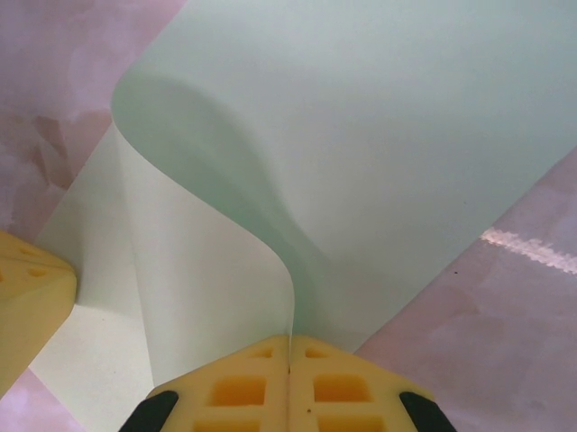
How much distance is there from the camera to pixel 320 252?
9.4 cm

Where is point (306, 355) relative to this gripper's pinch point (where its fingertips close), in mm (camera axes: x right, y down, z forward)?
(3, -5, -13)

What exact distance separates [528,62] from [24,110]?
0.456ft

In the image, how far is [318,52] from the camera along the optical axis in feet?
0.29

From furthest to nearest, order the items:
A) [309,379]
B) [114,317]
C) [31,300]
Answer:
[114,317] > [31,300] > [309,379]

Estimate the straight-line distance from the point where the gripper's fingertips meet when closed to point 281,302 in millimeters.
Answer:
14

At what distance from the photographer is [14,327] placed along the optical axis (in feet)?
0.28

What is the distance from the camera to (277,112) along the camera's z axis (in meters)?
0.09

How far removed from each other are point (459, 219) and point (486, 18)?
0.05m

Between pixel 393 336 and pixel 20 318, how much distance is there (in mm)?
94

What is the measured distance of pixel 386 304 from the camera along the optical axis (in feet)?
0.30

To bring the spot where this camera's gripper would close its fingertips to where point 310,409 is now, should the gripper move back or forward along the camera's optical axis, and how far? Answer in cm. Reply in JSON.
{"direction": "back", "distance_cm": 3.5}

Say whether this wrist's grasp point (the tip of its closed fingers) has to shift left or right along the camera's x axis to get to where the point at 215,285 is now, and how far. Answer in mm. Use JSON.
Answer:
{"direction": "left", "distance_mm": 22}

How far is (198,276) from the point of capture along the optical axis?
0.10 m

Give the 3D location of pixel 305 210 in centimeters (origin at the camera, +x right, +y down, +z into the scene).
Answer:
(0.4, -0.3, 9.4)

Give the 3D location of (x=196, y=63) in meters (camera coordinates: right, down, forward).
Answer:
(-0.025, -0.042, 0.095)

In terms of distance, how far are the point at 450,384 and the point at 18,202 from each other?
0.461 ft

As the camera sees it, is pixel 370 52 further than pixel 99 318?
No

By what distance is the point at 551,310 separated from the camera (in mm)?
84

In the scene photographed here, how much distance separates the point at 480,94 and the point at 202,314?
9.3 cm

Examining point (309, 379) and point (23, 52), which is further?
point (23, 52)

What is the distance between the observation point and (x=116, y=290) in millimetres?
111

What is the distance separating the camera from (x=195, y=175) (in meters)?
0.10

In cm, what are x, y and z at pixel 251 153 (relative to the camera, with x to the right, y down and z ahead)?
(-1.0, -1.8, 9.5)

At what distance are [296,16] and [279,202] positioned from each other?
0.05 metres

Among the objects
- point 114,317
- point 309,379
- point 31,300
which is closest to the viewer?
point 309,379
